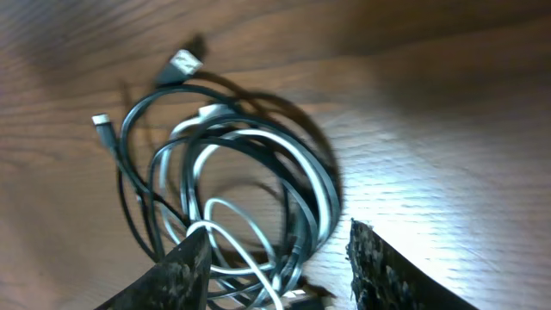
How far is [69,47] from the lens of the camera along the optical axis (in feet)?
0.696

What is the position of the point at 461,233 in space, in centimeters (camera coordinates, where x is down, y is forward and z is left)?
(3.7, 12.7, -8.6)

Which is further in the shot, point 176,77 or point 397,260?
point 176,77

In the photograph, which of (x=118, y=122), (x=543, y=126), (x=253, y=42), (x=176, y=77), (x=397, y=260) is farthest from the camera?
(x=118, y=122)

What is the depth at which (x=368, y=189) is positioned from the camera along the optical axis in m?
0.140

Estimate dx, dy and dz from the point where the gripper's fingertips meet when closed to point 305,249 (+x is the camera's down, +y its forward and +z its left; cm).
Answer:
(1.9, 6.4, -1.9)

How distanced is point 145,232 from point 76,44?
0.158 meters

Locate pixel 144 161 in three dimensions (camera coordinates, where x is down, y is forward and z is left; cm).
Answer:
(0.6, 21.3, 9.9)

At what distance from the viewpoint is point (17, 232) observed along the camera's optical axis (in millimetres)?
386

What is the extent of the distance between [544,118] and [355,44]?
0.247 ft

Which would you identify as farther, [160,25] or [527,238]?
[160,25]

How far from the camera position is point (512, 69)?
0.333 ft

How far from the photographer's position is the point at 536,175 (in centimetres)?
10.8

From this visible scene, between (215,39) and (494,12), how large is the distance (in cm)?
12.4

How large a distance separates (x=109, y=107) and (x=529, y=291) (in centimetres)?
27.1

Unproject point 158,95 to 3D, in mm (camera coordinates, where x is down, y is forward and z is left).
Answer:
(-38, 179, 73)

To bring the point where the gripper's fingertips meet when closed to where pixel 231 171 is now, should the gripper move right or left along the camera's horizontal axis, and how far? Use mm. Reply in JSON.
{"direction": "left", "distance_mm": 26}

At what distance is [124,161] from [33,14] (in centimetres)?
13.8

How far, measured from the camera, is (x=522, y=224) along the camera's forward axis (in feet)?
0.377

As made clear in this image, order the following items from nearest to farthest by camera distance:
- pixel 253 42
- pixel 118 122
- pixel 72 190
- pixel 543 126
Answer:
1. pixel 543 126
2. pixel 253 42
3. pixel 118 122
4. pixel 72 190

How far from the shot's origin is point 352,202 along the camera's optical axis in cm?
14.6

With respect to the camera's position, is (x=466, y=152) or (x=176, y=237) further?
(x=176, y=237)

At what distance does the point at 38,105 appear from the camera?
25.9cm

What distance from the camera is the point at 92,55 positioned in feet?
0.666

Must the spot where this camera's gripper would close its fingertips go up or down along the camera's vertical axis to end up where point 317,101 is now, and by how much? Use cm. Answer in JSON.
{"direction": "up", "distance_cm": 6.1}

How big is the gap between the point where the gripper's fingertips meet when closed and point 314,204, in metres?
0.064

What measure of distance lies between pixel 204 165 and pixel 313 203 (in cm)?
7.7
